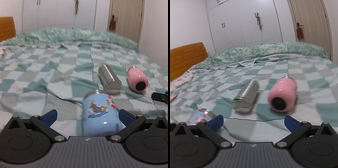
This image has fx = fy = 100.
1. Please report the distance between the lens and the bed at (24, 80). Spell it out.
Thirty-nine centimetres.
2. Tell me how much more distant the spot at pixel (78, 11) is than the blue cartoon cup at (99, 113). Spell it out.
One hundred forty-nine centimetres.
3. In this image, which is closer: the spot at pixel (93, 138) or the spot at pixel (124, 63)?
The spot at pixel (93, 138).
